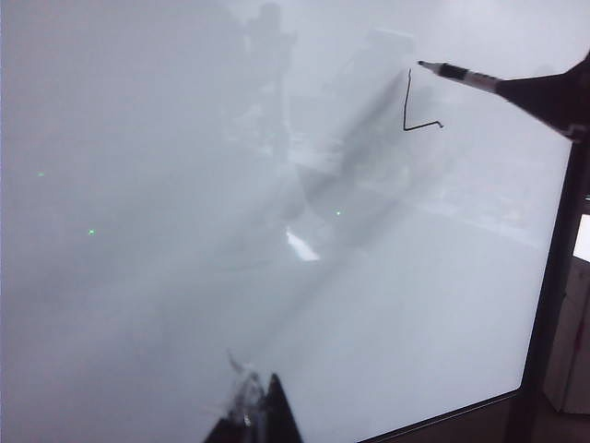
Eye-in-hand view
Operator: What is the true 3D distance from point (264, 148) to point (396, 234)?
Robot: 8.3in
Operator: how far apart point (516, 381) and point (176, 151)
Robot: 26.6in
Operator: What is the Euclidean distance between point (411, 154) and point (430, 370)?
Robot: 13.1in
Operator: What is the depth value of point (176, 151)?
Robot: 14.9in
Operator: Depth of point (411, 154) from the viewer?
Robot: 19.3in
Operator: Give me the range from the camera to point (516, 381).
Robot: 28.2in
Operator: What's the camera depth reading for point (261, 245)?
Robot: 17.6in
